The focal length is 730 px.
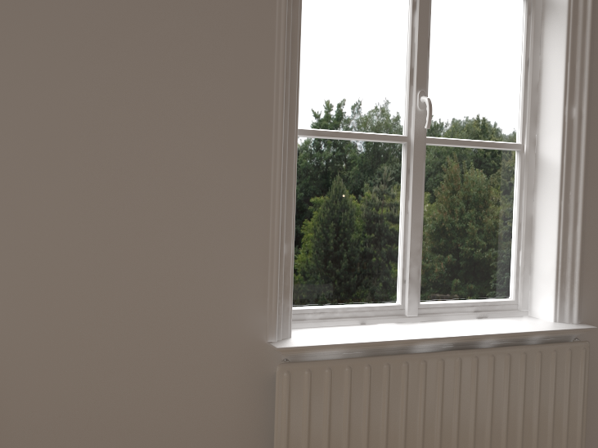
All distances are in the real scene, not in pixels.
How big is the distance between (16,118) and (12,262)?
0.38 metres

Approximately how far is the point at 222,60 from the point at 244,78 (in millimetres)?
84

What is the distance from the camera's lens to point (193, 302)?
2.12 m

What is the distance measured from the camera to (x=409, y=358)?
233 centimetres

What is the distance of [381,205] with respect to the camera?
2.58 meters

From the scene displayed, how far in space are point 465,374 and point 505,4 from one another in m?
1.40

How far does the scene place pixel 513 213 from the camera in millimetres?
2804

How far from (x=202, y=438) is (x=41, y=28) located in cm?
124

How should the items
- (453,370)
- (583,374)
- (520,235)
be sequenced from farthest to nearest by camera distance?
(520,235), (583,374), (453,370)

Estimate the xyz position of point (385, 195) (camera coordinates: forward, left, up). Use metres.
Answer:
(2.58, -0.31, 0.10)

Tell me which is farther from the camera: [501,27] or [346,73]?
[501,27]

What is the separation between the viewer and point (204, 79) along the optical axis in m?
2.10

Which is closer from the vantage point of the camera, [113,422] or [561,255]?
[113,422]

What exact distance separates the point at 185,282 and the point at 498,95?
56.1 inches

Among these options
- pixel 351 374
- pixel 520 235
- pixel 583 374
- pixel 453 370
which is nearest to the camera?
pixel 351 374

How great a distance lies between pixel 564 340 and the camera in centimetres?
263

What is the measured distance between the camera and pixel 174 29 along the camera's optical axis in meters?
2.06

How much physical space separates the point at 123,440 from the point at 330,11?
1515 mm

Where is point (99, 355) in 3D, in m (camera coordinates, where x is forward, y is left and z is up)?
(2.03, 0.55, -0.36)

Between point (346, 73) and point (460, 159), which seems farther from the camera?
point (460, 159)

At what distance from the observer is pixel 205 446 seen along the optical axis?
2162 mm

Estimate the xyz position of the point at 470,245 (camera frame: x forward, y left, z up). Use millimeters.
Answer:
(2736, -652, -82)

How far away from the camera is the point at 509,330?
250 centimetres
